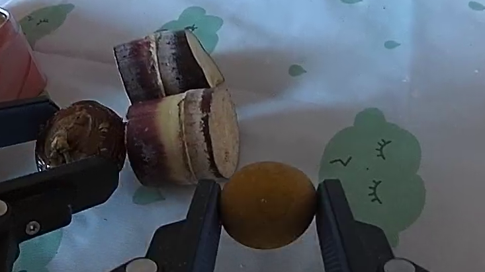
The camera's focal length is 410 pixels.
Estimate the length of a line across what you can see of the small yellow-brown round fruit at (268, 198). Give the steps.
Physical span ≈ 2.6 cm
Edge pixels: (266, 250), (270, 161)
Span in pixels = √((270 - 266)² + (250 - 161)²) = 89 px
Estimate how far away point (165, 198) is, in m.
0.155
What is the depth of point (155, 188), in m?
0.158
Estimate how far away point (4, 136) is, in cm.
13.7
